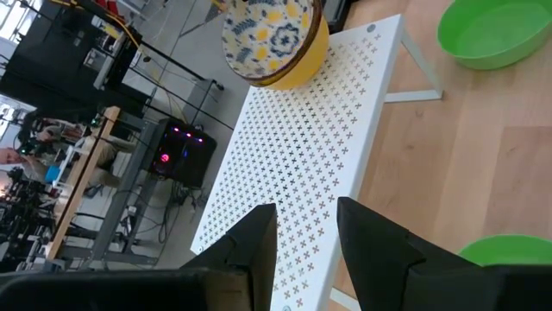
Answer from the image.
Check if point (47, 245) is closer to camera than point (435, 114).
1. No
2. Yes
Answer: 1
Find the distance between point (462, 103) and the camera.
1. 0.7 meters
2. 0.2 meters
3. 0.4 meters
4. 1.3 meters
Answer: 3
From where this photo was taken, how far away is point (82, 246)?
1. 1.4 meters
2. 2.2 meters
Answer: 2
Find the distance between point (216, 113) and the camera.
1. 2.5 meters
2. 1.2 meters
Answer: 1
